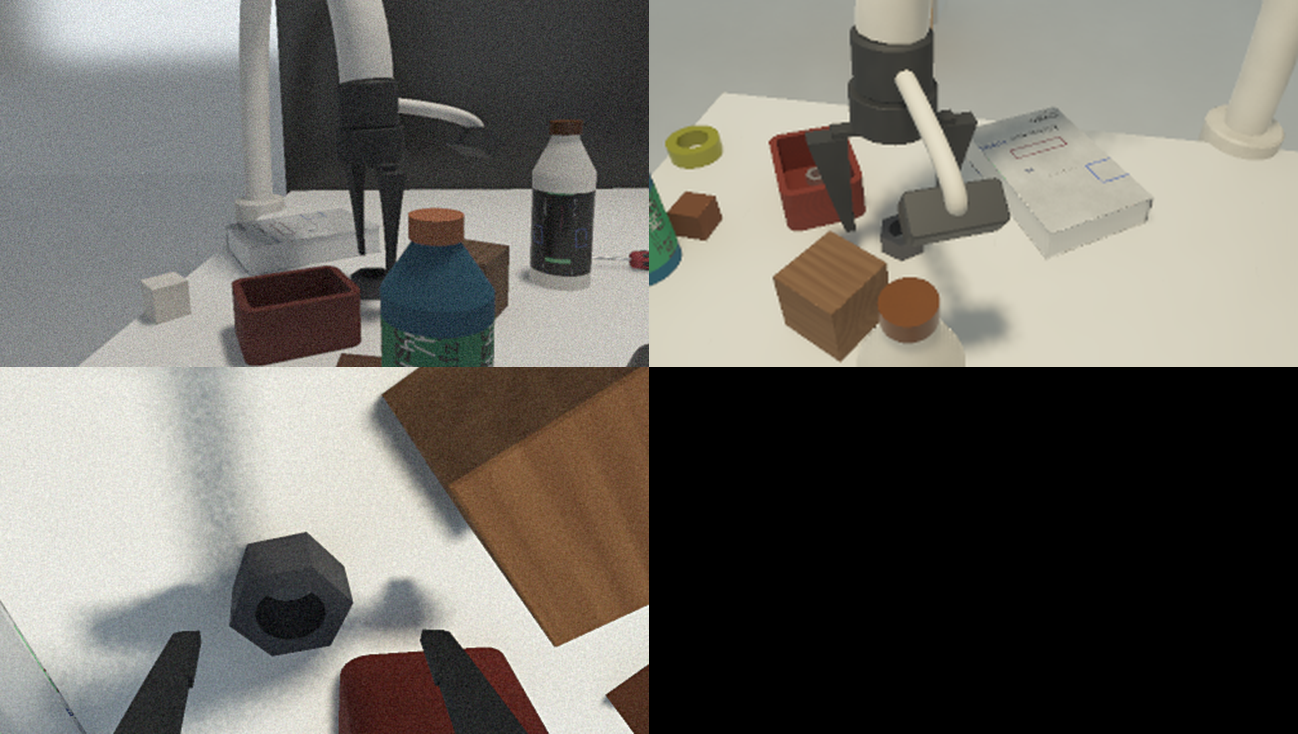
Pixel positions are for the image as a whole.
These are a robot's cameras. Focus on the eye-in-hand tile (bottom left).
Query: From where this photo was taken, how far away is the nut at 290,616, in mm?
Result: 175 millimeters
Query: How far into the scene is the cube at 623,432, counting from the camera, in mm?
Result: 86 millimeters
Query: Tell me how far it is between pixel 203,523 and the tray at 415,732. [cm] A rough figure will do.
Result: 11 centimeters
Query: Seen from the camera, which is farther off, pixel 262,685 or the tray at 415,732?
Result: Pixel 262,685
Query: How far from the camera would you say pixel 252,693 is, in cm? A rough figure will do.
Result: 21 centimeters
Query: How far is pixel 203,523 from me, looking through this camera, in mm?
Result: 156 millimeters
